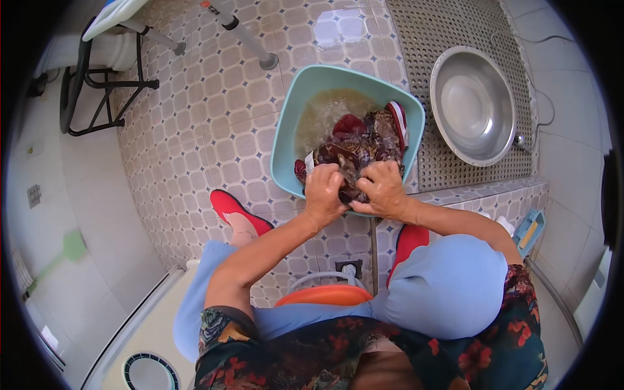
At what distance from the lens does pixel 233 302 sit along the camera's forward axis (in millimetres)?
258

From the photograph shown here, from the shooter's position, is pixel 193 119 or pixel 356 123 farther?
pixel 193 119

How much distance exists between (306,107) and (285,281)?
0.625 metres

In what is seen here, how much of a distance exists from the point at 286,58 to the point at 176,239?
858 mm

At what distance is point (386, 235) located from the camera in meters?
0.495

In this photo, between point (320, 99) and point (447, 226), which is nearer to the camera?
point (447, 226)

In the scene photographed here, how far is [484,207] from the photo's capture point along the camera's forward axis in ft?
1.386

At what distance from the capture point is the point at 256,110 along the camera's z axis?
52.5cm

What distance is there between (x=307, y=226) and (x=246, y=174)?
31.1 cm

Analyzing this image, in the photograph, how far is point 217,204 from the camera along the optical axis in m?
0.617

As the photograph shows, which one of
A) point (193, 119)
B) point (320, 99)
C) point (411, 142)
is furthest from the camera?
point (193, 119)

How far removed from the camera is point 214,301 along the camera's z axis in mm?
254

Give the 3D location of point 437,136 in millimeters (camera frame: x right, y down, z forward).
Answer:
(360, -182, 469)

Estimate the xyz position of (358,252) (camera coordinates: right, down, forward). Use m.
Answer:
(0.160, 0.180, 0.657)

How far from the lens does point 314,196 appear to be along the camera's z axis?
16.16 inches

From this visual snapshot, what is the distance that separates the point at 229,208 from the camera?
0.612 meters

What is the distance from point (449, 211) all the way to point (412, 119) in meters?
0.224

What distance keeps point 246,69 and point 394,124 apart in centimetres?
44.4

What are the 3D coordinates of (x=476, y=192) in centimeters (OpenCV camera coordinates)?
(50.0, -2.0, 45.2)

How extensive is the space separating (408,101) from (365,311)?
486mm

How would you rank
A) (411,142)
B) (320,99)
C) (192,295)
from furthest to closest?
(320,99) > (411,142) > (192,295)

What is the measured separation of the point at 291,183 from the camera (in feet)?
1.655
